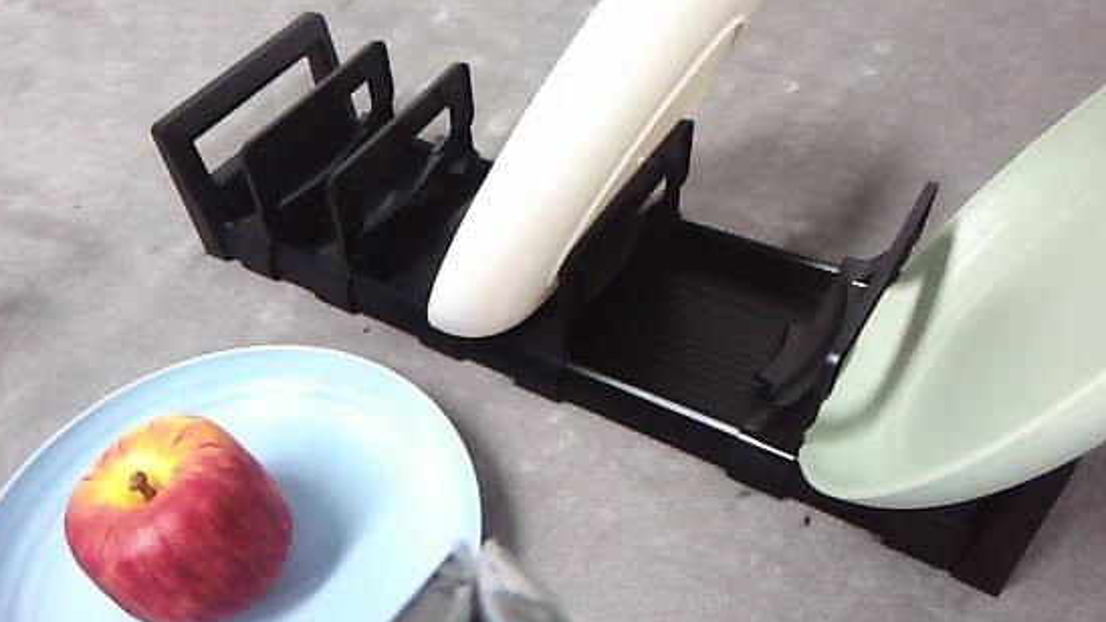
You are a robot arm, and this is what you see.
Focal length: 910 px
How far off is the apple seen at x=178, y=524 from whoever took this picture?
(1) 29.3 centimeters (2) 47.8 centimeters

(1) 29.3 centimeters

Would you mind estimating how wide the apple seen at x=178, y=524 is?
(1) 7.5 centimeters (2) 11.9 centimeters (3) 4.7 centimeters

(1) 7.5 centimeters

